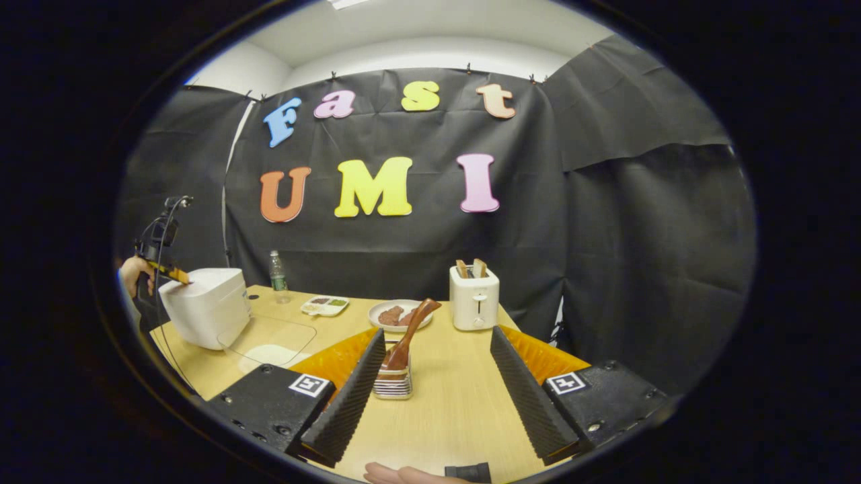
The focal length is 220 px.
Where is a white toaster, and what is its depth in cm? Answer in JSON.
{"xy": [473, 293], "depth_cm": 54.0}
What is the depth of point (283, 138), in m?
0.81
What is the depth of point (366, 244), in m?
0.92
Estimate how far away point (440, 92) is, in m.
0.87
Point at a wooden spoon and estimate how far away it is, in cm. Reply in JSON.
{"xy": [395, 360], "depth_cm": 30.8}
